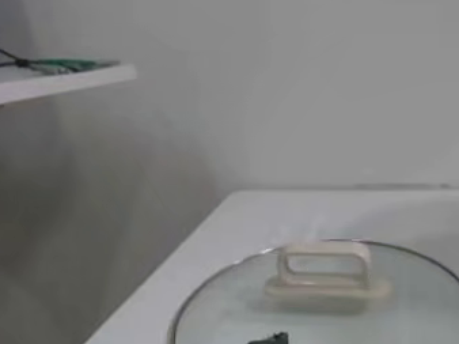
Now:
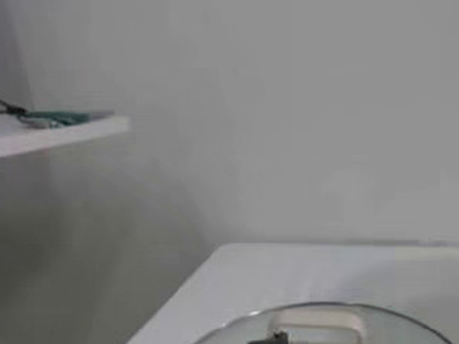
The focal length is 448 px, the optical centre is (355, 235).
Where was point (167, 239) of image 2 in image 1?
[178, 188]
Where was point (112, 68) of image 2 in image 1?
[113, 15]
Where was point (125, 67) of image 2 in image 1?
[127, 13]
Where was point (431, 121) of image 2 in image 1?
[435, 61]
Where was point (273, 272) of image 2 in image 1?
[282, 215]
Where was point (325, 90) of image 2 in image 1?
[328, 31]
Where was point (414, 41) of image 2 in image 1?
out of view
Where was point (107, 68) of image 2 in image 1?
[109, 15]
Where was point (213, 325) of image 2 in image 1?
[226, 262]
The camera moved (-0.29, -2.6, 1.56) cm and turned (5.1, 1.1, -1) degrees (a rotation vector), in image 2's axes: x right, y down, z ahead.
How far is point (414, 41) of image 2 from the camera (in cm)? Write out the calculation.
Match in image 1: out of view, so can't triangulate
Estimated depth ≈ 62.2 cm
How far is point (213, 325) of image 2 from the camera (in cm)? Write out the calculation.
Match in image 1: (226, 262)
Lens distortion: small
Corrected for the turn = (226, 262) rotated by (-5.1, -1.1, 1) degrees = (215, 300)
Parallax in y = 300 − 325 = -25 px
Pixels from centre = 300 − 235 = 65 px
Depth = (focal length × move down − pixels from centre × move ahead) / parallax = (448 × (-2.6) − 65 × 1.56) / (-25) = (-1164.8 − 101.4) / (-25) = -1266.2 / (-25) = 50.6 cm
